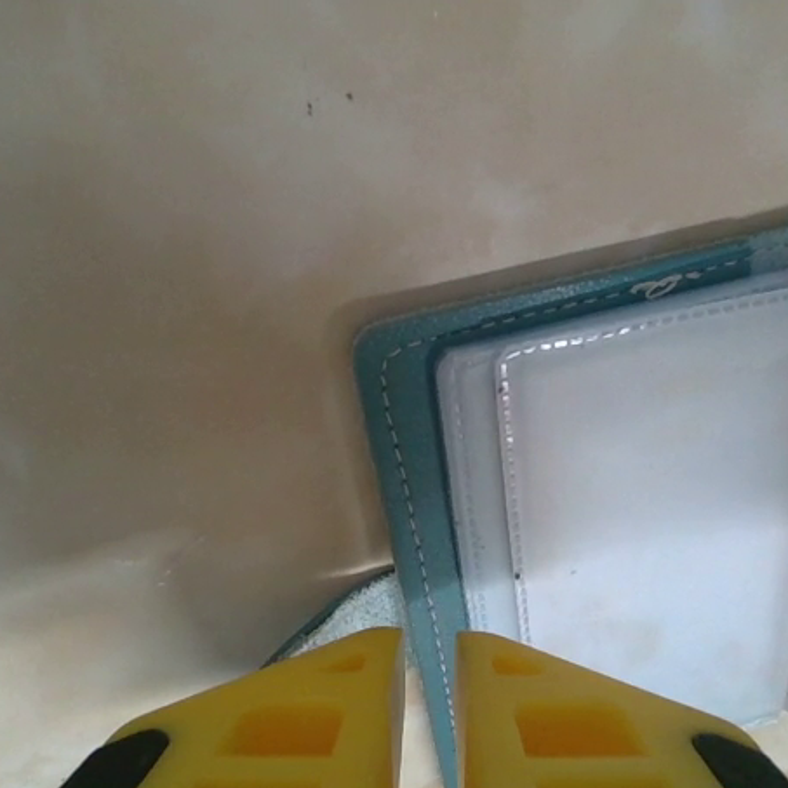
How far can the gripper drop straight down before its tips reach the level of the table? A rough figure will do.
~2 cm.

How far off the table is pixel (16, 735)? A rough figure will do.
~0 cm.

